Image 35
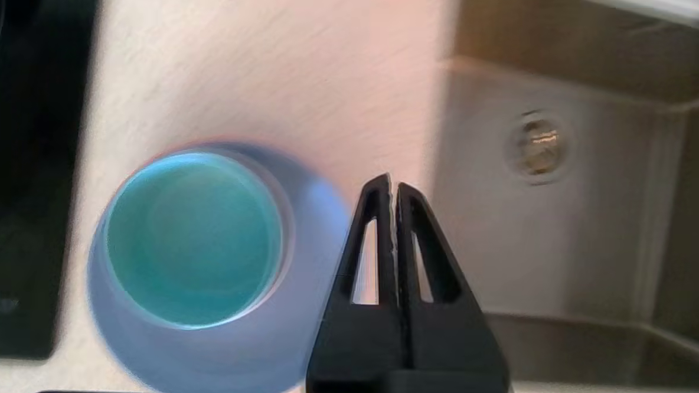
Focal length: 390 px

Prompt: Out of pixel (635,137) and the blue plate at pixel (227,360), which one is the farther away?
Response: Pixel (635,137) is further.

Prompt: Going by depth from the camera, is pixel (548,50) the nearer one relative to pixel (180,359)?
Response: Nope

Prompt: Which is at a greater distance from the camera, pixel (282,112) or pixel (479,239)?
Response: Pixel (479,239).

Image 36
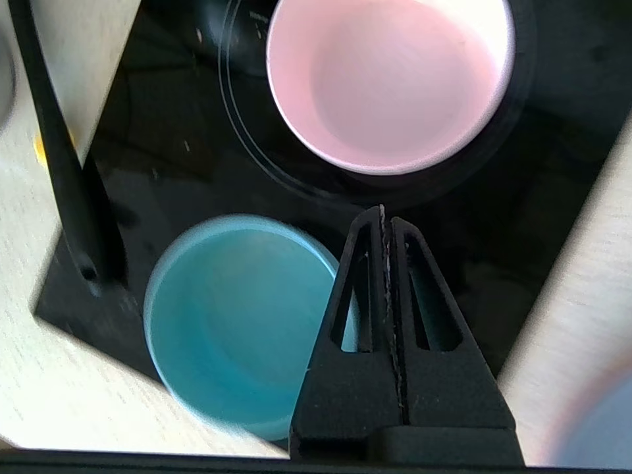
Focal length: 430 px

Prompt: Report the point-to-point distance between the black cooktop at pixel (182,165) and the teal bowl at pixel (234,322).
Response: I get 0.111 m.

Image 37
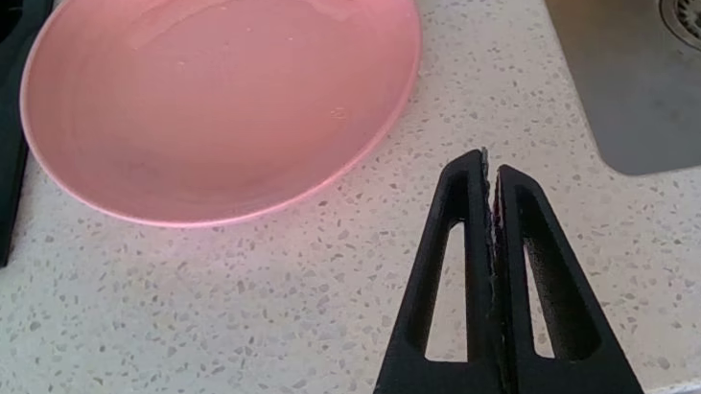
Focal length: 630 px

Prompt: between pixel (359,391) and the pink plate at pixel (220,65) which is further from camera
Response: The pink plate at pixel (220,65), I'd say.

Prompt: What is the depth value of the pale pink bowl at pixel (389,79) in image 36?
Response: 0.247 m, roughly.

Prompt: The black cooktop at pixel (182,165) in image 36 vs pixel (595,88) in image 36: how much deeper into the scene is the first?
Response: 0.056 m behind.

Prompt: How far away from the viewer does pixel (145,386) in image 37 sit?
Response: 0.280 m.

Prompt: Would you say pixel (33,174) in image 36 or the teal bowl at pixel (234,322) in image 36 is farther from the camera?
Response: Probably pixel (33,174) in image 36.

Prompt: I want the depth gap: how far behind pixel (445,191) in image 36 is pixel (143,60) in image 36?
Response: Looks like 0.041 m.

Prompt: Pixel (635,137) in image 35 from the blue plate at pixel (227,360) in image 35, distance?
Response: The distance is about 0.724 m.

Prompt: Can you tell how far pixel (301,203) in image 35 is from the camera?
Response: 0.330 m, roughly.

